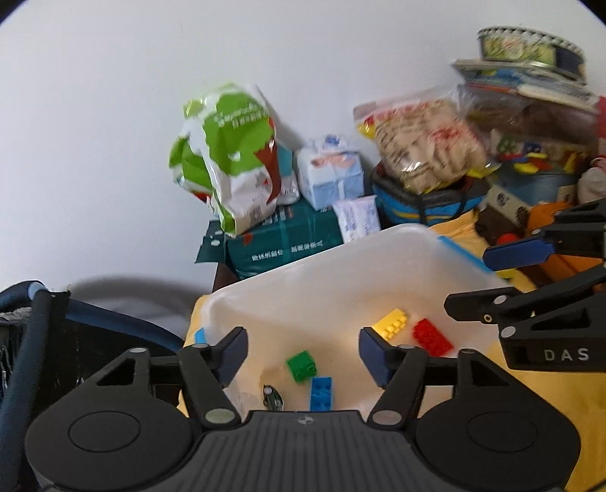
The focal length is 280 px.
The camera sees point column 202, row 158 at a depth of 44.7 centimeters.
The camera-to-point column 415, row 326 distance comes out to 35.0 centimeters.
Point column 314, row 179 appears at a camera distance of 47.4 centimeters.
